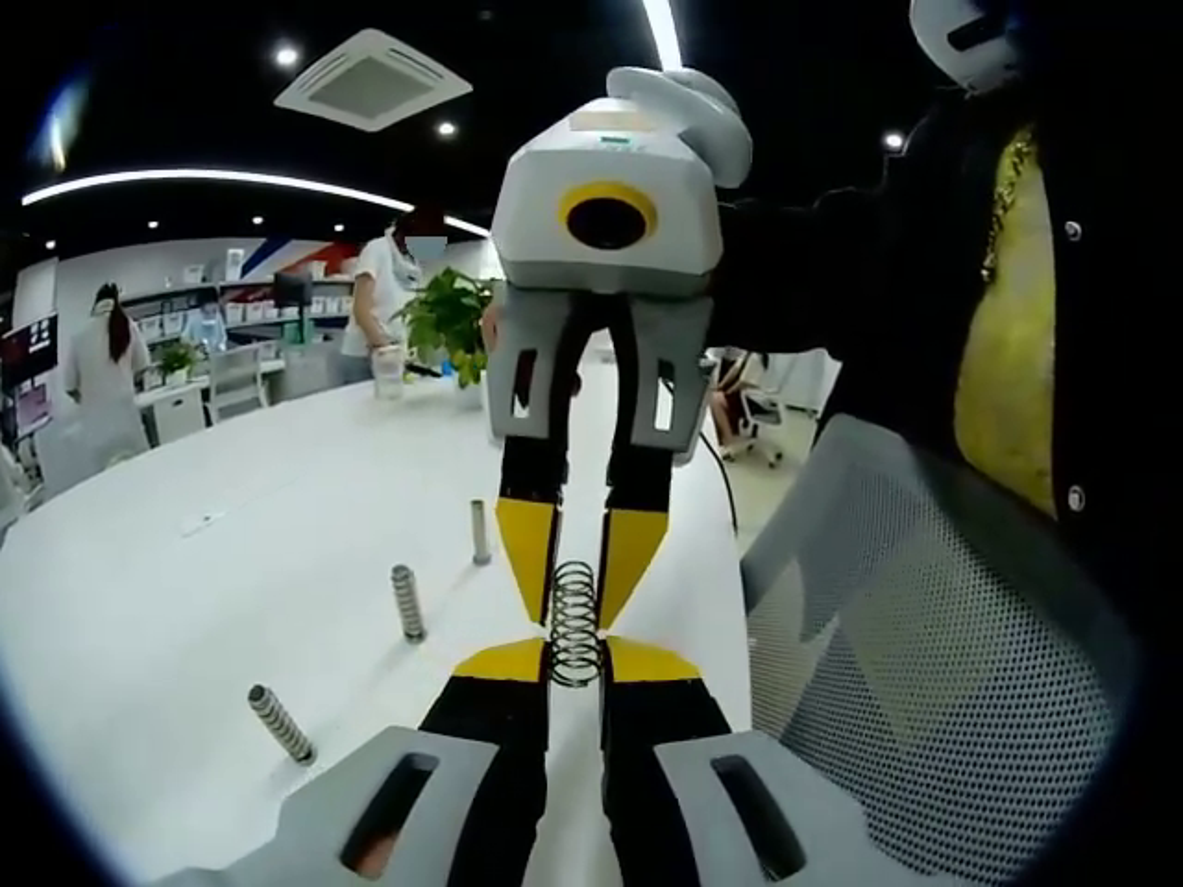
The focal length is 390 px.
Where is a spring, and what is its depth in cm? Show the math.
Position in the image: (575, 623)
Edge pixels: (549, 624), (596, 624)
Size in pixels = 596 - 549 = 47 px
Physical size ≈ 1.7 cm
Distance = focal length · physical size / size in pixels = 390 · 1.7 / 47 = 14.1 cm
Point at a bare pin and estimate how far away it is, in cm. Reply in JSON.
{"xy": [479, 529], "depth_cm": 31.7}
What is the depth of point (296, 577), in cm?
26.3
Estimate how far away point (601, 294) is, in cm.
14.1
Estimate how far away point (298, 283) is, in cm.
287.5
